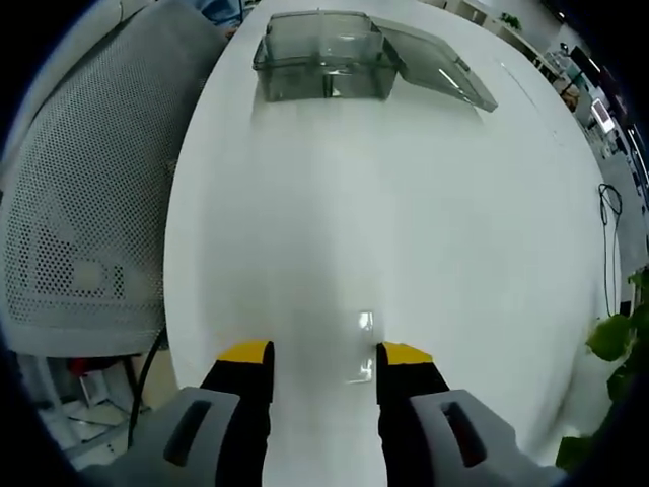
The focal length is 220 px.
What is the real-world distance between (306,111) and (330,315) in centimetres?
15.7

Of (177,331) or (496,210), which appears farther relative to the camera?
(496,210)

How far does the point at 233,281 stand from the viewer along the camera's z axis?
0.411 feet

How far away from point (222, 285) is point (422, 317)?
0.423ft

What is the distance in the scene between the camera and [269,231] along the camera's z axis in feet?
0.431

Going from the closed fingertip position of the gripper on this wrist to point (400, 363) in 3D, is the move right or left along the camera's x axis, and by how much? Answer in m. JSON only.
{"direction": "right", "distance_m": 0.029}

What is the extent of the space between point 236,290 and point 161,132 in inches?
7.02

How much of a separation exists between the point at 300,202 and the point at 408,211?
0.235ft

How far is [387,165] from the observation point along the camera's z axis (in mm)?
141

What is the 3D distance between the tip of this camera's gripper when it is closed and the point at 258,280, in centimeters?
6.2

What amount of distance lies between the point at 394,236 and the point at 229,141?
0.145 metres

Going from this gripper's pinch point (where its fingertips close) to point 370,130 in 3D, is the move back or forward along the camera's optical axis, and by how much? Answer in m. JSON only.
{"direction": "forward", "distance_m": 0.022}

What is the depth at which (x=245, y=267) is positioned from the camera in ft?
0.417

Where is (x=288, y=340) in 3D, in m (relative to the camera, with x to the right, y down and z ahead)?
(-0.022, 0.055, 0.119)

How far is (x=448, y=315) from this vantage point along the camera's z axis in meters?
0.122

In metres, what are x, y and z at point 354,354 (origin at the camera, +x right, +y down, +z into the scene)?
(0.018, 0.064, 0.118)

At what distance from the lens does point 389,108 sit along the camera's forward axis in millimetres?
154

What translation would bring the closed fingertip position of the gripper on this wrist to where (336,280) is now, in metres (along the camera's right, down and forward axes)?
(0.002, -0.043, 0.001)

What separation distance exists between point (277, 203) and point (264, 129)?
0.069m

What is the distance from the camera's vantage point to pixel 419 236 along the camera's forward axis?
13.2 cm

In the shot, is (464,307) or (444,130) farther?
(444,130)

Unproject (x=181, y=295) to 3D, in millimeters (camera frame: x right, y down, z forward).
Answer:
(-100, 33, 122)

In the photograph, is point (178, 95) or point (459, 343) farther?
point (178, 95)

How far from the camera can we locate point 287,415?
109 millimetres

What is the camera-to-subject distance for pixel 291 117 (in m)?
0.150
